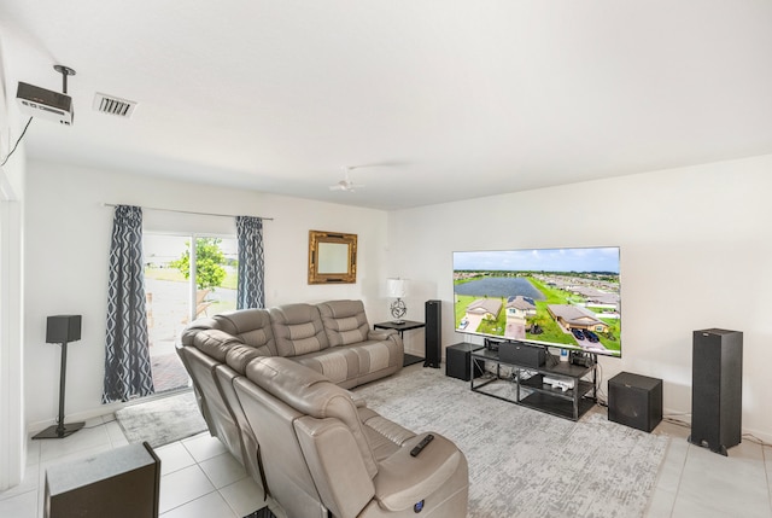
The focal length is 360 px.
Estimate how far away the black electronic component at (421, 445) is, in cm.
188.6
